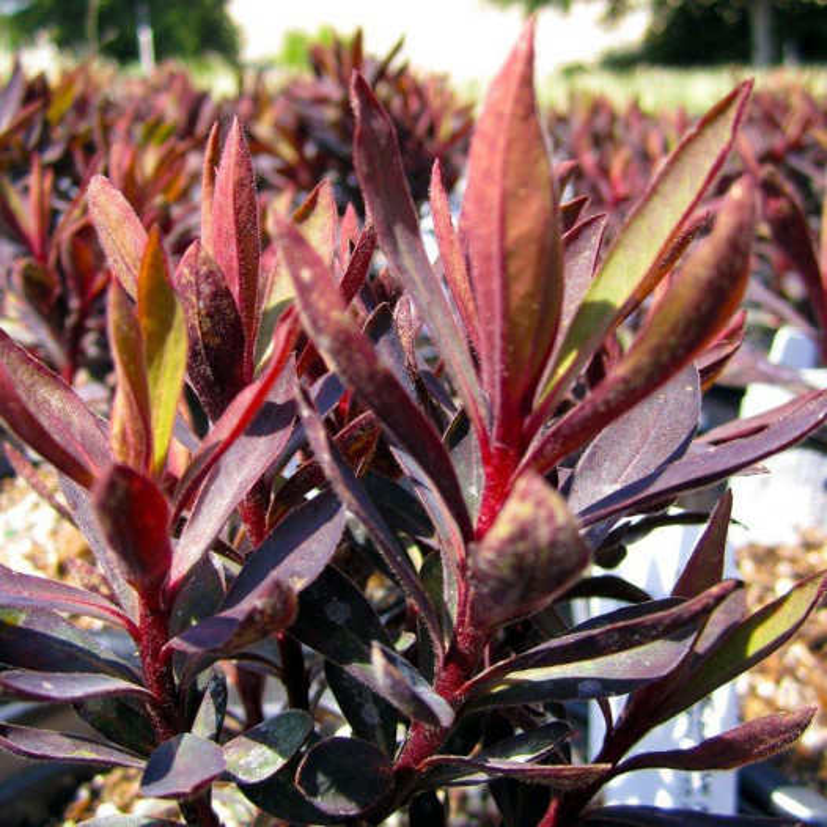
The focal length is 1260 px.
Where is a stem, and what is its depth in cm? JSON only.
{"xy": [294, 672], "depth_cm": 21.4}
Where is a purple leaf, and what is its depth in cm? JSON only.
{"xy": [514, 238], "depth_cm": 14.6}
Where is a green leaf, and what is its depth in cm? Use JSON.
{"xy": [650, 236], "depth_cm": 15.3}
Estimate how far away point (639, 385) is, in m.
0.146
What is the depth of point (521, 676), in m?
0.178
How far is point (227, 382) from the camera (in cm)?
17.7
